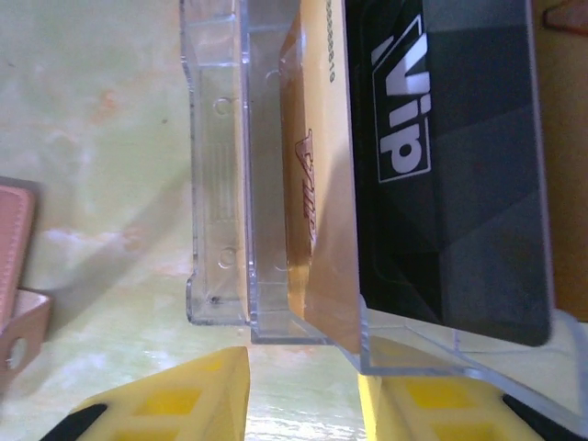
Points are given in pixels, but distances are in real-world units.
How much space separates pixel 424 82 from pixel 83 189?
142 millimetres

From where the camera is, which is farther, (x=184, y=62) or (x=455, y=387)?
(x=184, y=62)

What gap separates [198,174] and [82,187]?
0.051 meters

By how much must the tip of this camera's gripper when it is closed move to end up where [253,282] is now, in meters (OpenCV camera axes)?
(-0.019, -0.012, 0.047)

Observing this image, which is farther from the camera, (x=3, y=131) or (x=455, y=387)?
(x=3, y=131)

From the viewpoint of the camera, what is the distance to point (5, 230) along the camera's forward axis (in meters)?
0.149

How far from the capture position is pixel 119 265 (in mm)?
147

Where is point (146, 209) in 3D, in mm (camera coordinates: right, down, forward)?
(-62, -5, 147)

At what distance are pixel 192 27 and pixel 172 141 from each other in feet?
0.162

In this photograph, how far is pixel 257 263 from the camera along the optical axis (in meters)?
0.140

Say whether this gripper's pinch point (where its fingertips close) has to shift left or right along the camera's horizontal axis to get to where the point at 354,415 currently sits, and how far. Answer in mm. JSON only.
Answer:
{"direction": "right", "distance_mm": 21}

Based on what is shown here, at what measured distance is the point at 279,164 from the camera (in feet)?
0.458

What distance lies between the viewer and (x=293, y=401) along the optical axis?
14.0cm

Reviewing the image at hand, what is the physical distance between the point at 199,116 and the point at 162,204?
40 millimetres

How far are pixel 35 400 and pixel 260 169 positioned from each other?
0.434ft

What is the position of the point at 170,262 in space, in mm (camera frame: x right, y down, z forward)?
(-51, 17, 145)

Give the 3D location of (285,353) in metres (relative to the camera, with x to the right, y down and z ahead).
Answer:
(-0.004, 0.052, 0.141)

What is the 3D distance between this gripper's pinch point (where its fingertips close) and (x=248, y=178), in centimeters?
7.5

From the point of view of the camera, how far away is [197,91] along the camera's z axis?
148 mm

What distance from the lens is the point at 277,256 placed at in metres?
0.139

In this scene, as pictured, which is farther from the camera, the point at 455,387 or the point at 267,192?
the point at 267,192

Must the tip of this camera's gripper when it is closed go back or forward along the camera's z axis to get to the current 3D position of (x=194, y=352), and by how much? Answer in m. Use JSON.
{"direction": "forward", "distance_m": 0.050}

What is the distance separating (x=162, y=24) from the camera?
0.495ft

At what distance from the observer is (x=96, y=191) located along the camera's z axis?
0.149 m

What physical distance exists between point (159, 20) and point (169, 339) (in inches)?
5.26
